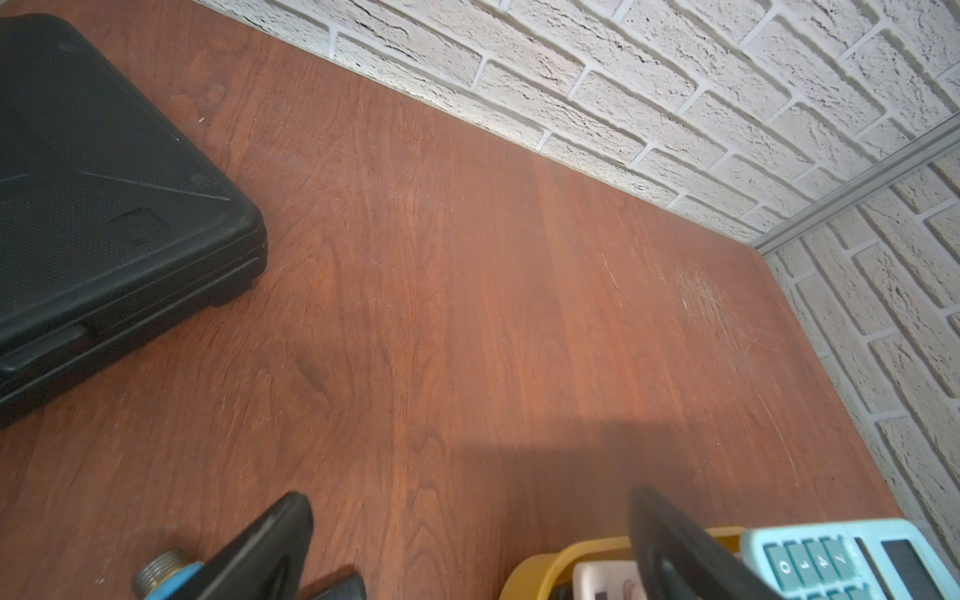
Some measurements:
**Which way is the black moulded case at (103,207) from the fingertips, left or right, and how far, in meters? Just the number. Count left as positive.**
+0.193

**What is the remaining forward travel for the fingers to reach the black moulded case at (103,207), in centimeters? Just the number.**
11.7

